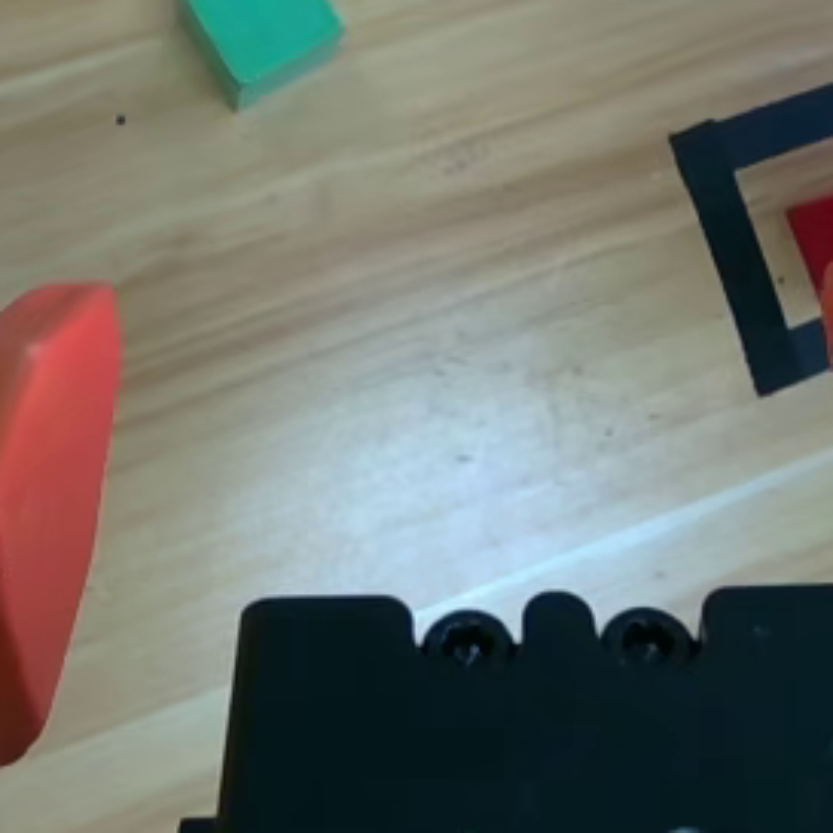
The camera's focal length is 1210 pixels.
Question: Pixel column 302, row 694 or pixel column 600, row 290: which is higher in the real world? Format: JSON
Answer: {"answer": "pixel column 302, row 694"}

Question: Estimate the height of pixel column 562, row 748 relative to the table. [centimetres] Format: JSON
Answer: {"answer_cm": 34.8}

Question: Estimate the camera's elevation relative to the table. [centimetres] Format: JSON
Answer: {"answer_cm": 42.0}

